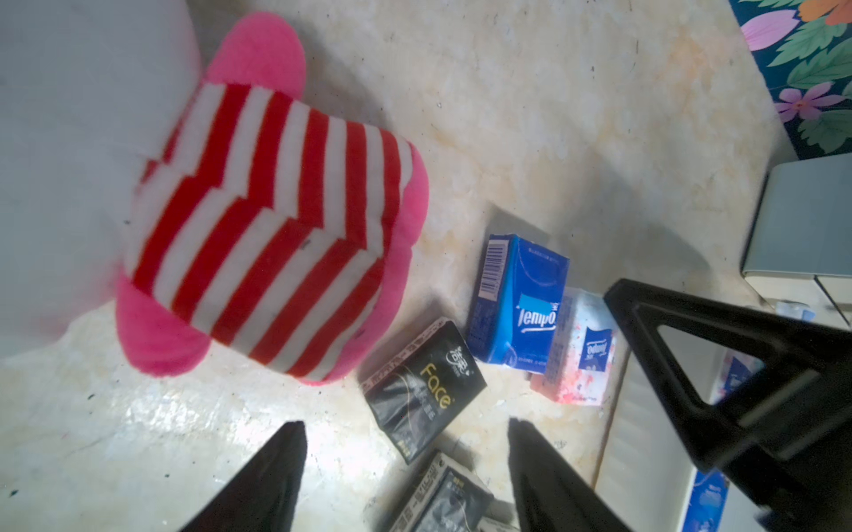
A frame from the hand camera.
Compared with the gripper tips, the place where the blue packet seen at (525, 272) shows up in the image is higher.
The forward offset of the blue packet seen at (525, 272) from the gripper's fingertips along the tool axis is 9.4cm.
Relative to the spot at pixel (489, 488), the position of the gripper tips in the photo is higher.
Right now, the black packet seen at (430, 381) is 6.7cm from the gripper tips.
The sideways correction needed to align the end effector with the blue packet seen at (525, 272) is 6.7cm right.
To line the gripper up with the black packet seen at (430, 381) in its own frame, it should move 0.9cm right and 3.7cm down.
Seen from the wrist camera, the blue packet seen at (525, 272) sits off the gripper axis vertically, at 0.5cm up.
